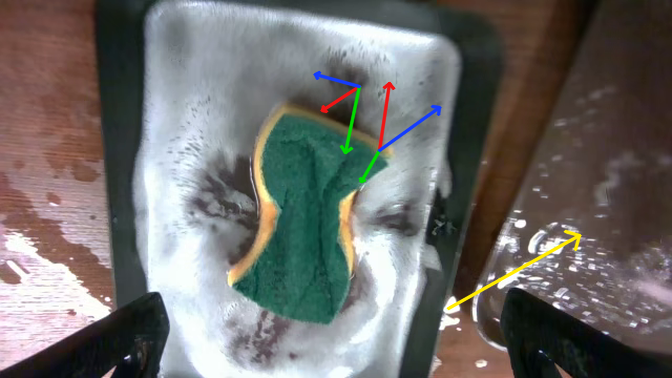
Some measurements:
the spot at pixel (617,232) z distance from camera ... 25 centimeters
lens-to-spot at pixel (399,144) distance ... 21 centimeters
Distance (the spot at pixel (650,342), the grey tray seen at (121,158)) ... 42 centimeters
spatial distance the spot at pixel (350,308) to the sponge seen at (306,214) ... 9 centimeters
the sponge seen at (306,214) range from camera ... 19 centimeters
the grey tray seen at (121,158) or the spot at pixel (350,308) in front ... The grey tray seen at (121,158)
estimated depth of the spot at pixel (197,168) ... 20 centimeters
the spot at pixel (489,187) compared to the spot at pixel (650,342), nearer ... The spot at pixel (489,187)
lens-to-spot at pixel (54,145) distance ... 19 centimeters
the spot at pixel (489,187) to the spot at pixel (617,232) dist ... 11 centimeters
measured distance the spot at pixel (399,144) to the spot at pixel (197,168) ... 12 centimeters
